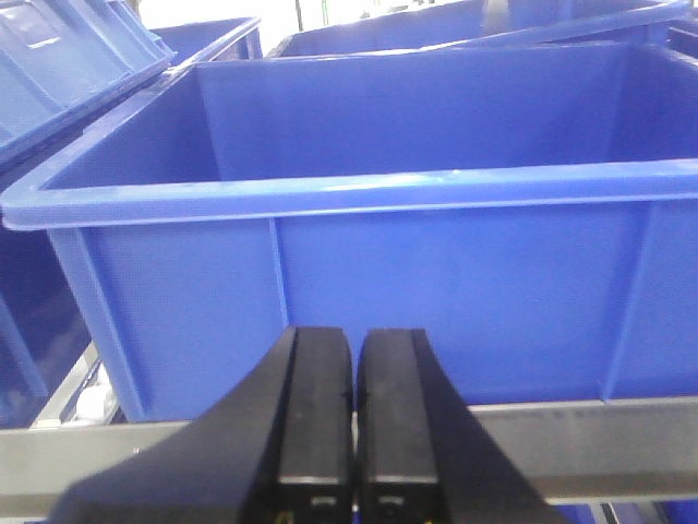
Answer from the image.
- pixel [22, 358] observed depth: 373 mm
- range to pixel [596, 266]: 292 mm
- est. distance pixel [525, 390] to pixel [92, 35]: 528 mm
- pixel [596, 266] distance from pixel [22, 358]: 368 mm
